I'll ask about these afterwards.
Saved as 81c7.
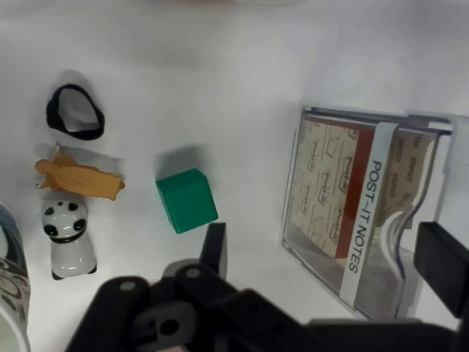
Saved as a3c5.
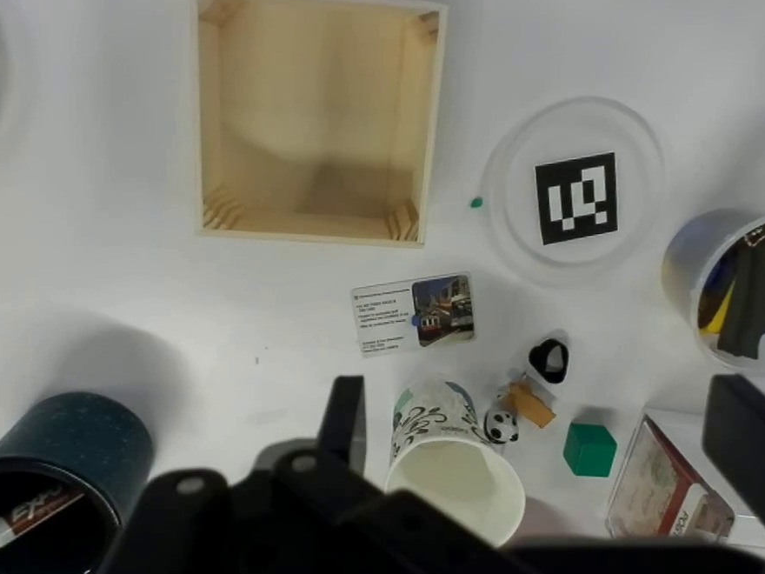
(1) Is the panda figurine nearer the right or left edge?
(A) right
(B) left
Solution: A
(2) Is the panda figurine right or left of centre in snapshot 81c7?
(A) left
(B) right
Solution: A
